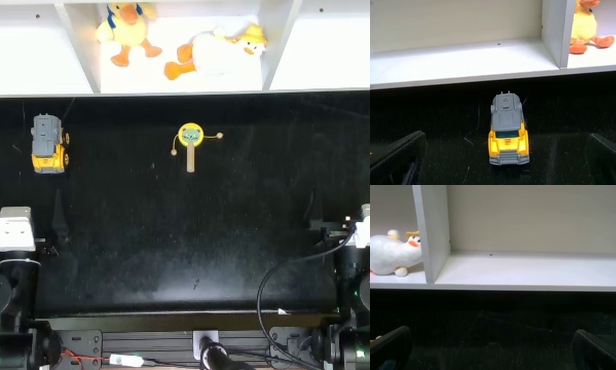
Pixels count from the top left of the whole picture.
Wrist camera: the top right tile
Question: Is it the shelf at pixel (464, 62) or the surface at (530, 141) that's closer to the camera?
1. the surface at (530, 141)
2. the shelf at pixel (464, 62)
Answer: 1

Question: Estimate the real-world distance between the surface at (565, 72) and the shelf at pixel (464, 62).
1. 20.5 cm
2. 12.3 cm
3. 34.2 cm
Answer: 1

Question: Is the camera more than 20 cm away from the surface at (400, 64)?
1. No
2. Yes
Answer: 2

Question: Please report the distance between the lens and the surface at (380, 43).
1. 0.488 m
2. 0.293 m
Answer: 1

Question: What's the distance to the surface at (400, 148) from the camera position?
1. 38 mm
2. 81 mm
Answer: 2

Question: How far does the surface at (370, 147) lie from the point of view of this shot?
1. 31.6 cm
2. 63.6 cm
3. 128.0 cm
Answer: 1

